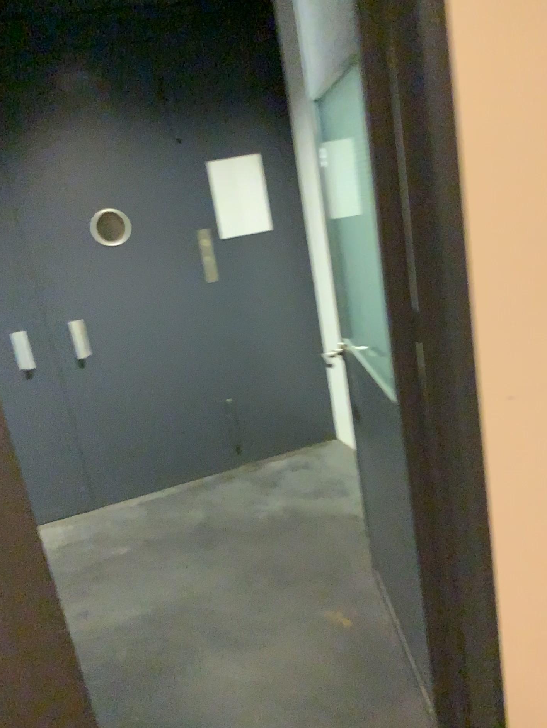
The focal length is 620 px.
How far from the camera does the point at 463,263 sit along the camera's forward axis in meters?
1.20

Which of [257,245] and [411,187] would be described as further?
[257,245]

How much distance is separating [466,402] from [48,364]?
265cm

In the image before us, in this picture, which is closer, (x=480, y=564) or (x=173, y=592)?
(x=480, y=564)

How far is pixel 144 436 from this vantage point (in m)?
3.64

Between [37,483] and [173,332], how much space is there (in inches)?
45.2

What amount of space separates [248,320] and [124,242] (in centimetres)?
84

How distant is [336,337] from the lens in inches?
148

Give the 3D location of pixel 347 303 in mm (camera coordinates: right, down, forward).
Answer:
(446, -366, 3731)

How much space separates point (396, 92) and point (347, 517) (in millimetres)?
2277

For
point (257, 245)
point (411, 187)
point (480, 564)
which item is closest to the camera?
point (411, 187)

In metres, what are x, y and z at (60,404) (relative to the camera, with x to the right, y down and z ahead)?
(-1.18, 0.23, 3.45)

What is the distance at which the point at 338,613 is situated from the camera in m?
2.37

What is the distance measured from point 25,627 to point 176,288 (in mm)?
2501

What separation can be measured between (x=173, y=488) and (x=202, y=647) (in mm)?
1436

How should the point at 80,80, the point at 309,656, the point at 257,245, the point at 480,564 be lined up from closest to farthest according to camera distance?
the point at 480,564 < the point at 309,656 < the point at 80,80 < the point at 257,245

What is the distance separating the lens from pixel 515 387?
1312mm

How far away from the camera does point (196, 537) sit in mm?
3079

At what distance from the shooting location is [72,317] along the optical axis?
11.0ft

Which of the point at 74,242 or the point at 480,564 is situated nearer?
the point at 480,564

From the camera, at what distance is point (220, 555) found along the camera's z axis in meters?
2.89

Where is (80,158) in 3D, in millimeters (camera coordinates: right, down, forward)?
(-997, -1064, 3196)

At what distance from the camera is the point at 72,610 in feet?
8.76
